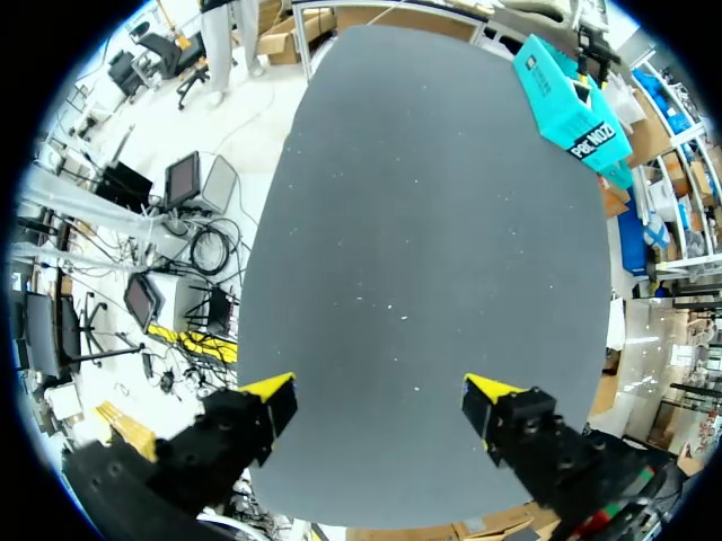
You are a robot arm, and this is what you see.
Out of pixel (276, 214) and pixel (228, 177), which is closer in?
pixel (276, 214)
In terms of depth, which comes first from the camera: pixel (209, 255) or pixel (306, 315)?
pixel (306, 315)
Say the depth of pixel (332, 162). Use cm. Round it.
30
